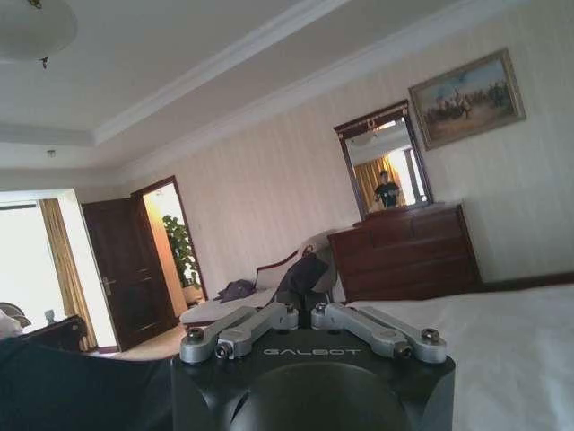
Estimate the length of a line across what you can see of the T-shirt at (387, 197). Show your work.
Physical size ≈ 22.8 cm
Opposite edges: (387, 183), (387, 206)
Apparent size = 206 − 183 = 23 px
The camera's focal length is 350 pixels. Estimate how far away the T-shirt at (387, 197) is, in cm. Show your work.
Depth = focal length × physical size ÷ apparent size = 350 × 22.8 ÷ 23 = 347.0 cm
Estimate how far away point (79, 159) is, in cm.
421.3
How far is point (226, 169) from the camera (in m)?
4.344
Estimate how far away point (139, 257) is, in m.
4.987
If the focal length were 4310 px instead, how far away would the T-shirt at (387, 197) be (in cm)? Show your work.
Depth = focal length × physical size ÷ apparent size = 4310 × 22.8 ÷ 23 = 4272.5 cm
